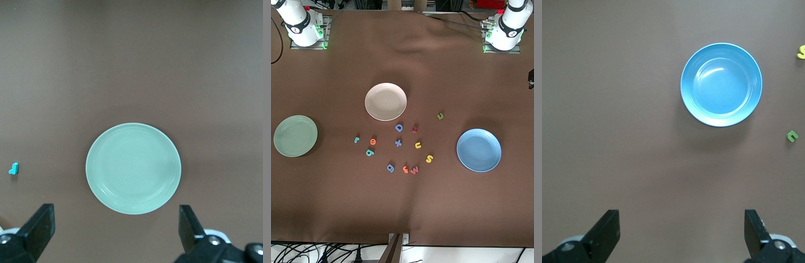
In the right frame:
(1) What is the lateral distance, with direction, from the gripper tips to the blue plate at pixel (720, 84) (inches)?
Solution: 2.8 inches to the right.
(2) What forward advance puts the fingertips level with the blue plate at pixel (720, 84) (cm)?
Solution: 37.6 centimetres.
